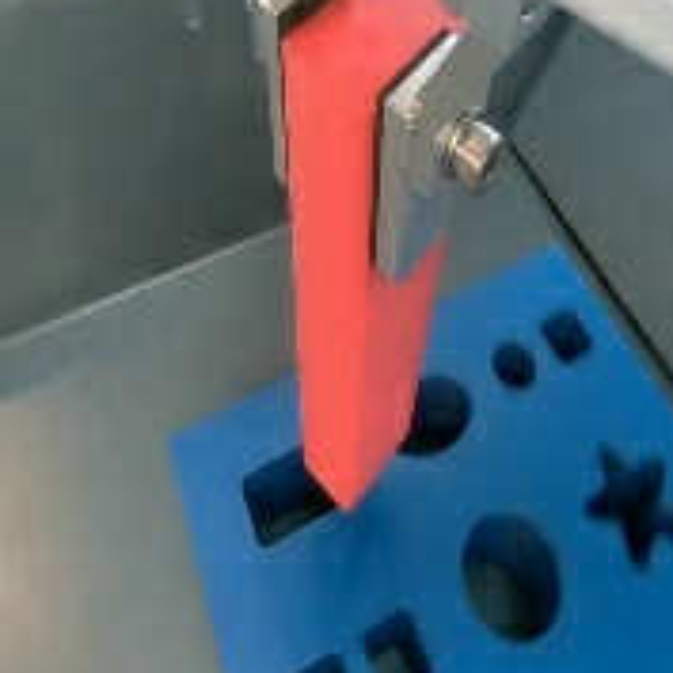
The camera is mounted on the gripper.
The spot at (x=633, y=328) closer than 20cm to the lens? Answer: Nope.
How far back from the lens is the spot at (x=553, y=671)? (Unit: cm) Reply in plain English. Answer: In camera coordinates, the spot at (x=553, y=671) has a depth of 24.2cm.
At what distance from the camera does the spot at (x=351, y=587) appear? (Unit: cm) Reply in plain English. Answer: In camera coordinates, the spot at (x=351, y=587) has a depth of 25.6cm.
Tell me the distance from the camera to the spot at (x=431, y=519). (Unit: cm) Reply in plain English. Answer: The spot at (x=431, y=519) lies at roughly 26.9cm from the camera.
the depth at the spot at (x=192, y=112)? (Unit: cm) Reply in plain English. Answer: Seen from the camera, the spot at (x=192, y=112) lies at a depth of 35.3cm.
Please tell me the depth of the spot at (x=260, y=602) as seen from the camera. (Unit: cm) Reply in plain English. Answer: Along the camera's viewing axis, the spot at (x=260, y=602) is 25.2cm out.
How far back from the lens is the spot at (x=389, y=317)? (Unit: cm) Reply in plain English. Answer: The picture puts the spot at (x=389, y=317) at a depth of 16.7cm.
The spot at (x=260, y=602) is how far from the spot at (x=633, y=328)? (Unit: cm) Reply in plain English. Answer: The direct distance between the spot at (x=633, y=328) and the spot at (x=260, y=602) works out to 26.8cm.
